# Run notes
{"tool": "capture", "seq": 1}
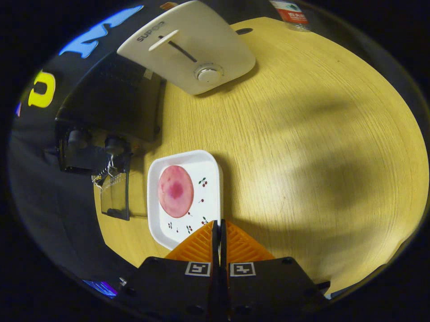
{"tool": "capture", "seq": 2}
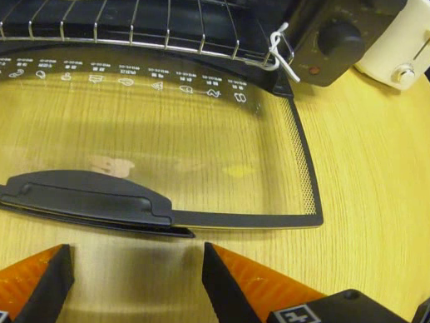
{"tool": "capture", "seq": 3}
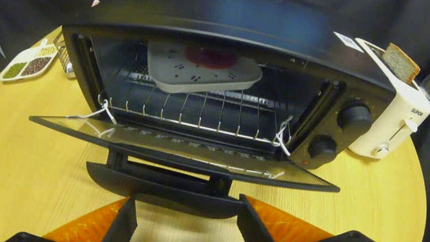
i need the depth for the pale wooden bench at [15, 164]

It's about 18.6 cm away.

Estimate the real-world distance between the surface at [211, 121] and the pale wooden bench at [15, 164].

roughly 29.3 cm

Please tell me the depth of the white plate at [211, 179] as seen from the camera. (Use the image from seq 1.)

Somewhere near 17.2 cm.

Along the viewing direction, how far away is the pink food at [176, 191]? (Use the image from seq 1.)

19.7 cm or so.

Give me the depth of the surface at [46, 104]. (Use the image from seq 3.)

28.7 cm, roughly.

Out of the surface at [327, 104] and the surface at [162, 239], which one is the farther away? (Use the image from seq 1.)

The surface at [162, 239] sits farther back.

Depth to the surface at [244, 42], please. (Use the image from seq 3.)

About 12.8 cm.

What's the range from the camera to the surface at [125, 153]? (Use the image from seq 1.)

I'd say 25.3 cm.

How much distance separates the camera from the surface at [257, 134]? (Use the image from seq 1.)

Close to 15.4 cm.

